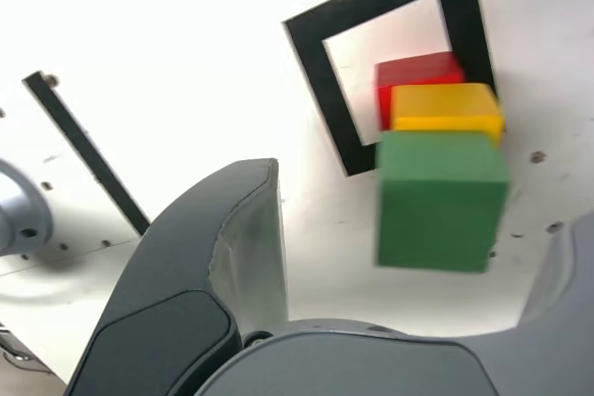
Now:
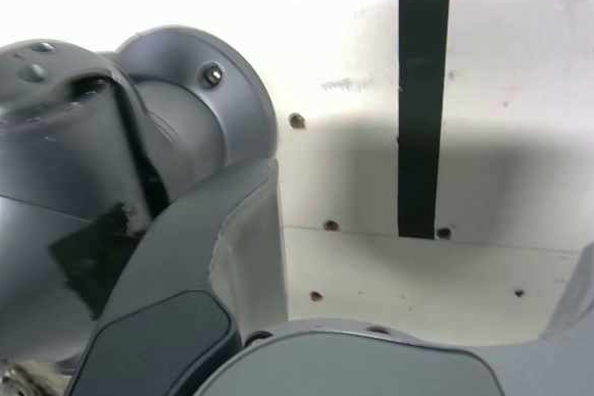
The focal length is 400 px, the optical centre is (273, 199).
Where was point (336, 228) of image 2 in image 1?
[109, 244]
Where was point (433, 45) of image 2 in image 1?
[72, 124]
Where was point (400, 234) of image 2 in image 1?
[141, 235]
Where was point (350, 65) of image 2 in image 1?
[47, 147]
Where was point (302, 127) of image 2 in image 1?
[51, 188]
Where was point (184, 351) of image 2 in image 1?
on the gripper
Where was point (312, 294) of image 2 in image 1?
hidden
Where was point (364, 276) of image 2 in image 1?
hidden
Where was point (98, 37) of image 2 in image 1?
out of view
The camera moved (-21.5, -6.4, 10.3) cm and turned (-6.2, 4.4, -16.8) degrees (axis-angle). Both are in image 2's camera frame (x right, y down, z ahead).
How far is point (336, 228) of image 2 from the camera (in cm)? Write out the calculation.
Same point in image 1: (109, 244)
Lens distortion: small
Without the rotation = (109, 244) rotated by (6.2, -4.4, 16.8) degrees = (72, 146)
Disparity in x = 72 - 336 = -264 px
Pixels from centre = 72 - 273 = -201 px
Depth = (focal length · move right - pixels from centre · move ahead) / disparity = (400 · (-21.5) - (-201) · 10.3) / (-264) = (-8600 - (-2070.3)) / (-264) = -6529.7 / (-264) = 24.7 cm
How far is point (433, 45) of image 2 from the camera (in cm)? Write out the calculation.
Same point in image 1: (72, 124)
Lens distortion: small
Without the rotation = (72, 124) rotated by (6.2, -4.4, 16.8) degrees = (64, 10)
Disparity in x = 64 - 433 = -369 px
Pixels from centre = 64 - 273 = -209 px
Depth = (focal length · move right - pixels from centre · move ahead) / disparity = (400 · (-21.5) - (-209) · 10.3) / (-369) = (-8600 - (-2152.7)) / (-369) = -6447.3 / (-369) = 17.5 cm
